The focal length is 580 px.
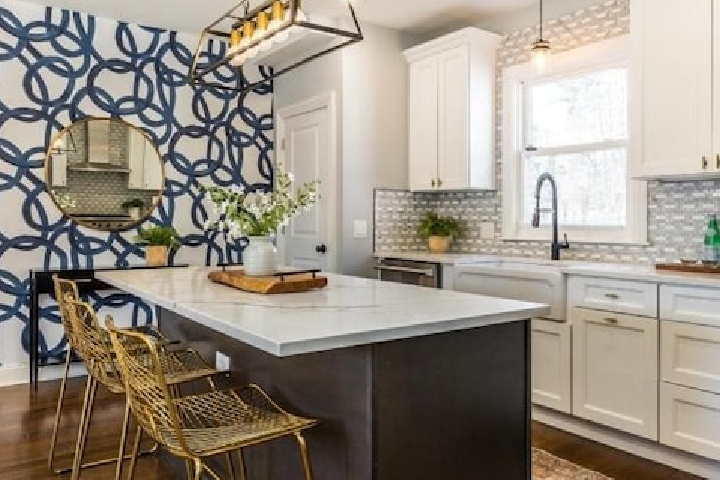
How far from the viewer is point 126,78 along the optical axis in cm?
451

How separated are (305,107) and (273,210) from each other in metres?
2.52

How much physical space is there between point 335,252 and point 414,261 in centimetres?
71

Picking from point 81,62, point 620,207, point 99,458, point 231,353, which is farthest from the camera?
point 81,62

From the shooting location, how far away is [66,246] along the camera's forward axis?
170 inches

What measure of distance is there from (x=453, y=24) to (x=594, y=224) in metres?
1.93

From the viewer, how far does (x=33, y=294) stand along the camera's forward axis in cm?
399

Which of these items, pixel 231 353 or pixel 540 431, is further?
pixel 540 431

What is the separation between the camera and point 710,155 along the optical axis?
280cm

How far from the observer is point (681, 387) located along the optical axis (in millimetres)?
2713

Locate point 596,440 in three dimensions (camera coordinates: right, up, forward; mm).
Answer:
(1256, -1062, 3134)

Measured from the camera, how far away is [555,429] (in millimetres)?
3332

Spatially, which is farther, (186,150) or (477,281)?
(186,150)

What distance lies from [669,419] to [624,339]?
1.31ft

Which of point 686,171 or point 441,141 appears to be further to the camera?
point 441,141

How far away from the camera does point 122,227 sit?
455cm

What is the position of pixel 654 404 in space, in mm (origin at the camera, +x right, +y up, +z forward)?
(1407, -781, 2807)

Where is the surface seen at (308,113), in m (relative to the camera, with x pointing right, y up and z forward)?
(-0.44, 1.07, 4.80)

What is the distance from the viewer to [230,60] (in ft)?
8.49

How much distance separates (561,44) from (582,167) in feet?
2.76

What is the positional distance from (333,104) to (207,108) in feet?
3.89

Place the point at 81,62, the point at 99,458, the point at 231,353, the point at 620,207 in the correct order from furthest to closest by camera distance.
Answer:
1. the point at 81,62
2. the point at 620,207
3. the point at 99,458
4. the point at 231,353

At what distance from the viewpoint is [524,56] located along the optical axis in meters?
4.08
